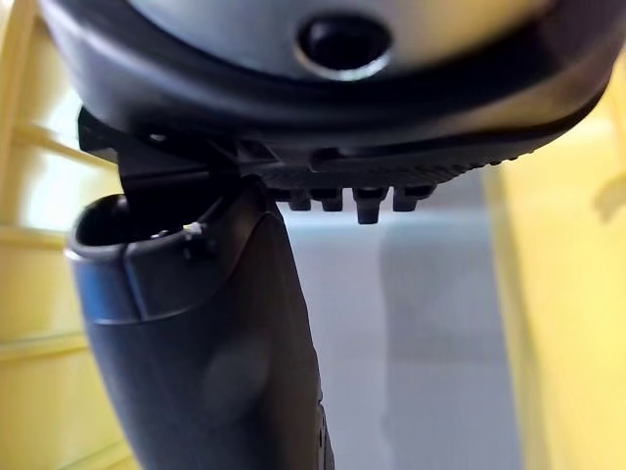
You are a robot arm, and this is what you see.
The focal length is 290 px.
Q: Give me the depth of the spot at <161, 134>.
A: The spot at <161, 134> appears at a camera distance of 6.1 cm.
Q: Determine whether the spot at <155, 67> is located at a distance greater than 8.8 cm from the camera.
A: No
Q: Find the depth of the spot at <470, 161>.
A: The spot at <470, 161> sits 7.0 cm from the camera.
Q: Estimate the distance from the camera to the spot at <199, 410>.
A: Relative to the camera, the spot at <199, 410> sits at a depth of 6.4 cm.
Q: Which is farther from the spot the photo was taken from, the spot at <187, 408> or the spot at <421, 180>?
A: For the spot at <187, 408> versus the spot at <421, 180>, the deeper object is the spot at <421, 180>.
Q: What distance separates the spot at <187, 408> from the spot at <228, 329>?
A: The direct distance between the spot at <187, 408> and the spot at <228, 329> works out to 2.0 cm.
